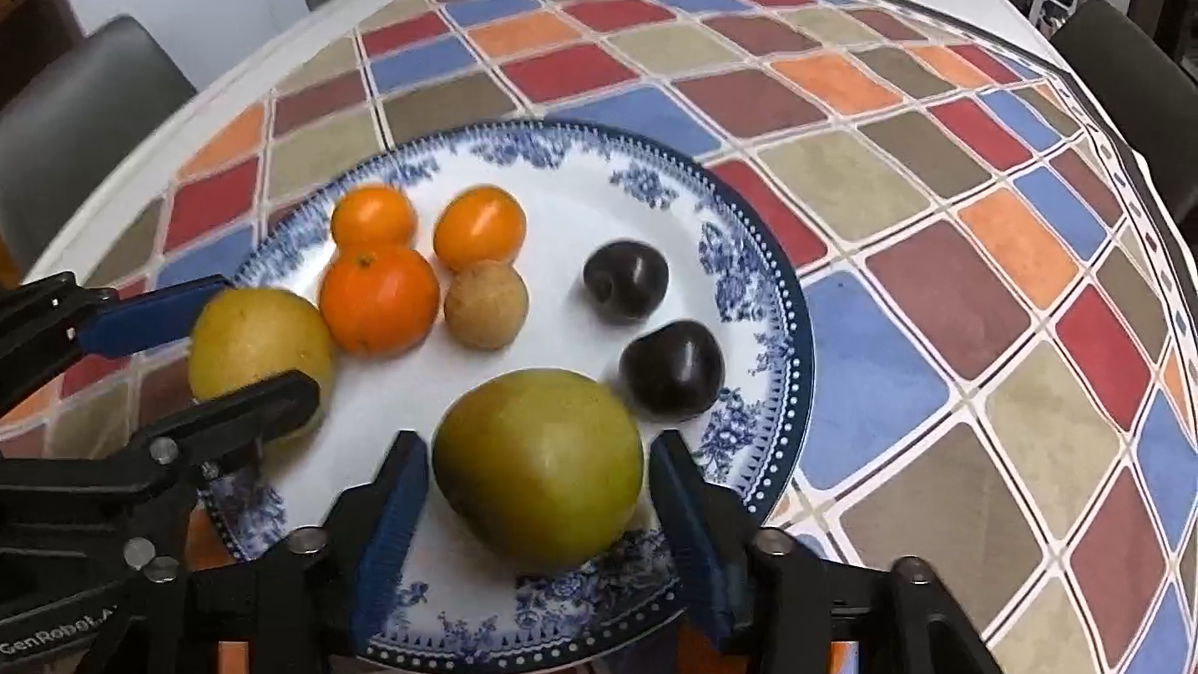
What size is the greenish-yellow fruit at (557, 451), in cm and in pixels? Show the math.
Real span ≈ 4.3 cm
Edges: (471, 527), (618, 399)
Span in pixels = √((618 − 471)² + (527 − 399)²) = 195 px
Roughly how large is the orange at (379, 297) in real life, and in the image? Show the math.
Real span ≈ 3.5 cm
Edges: (379, 245), (379, 355)
Span in pixels = 355 − 245 = 110 px
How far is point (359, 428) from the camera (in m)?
0.156
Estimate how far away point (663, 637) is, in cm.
11.1
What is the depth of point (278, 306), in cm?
13.7
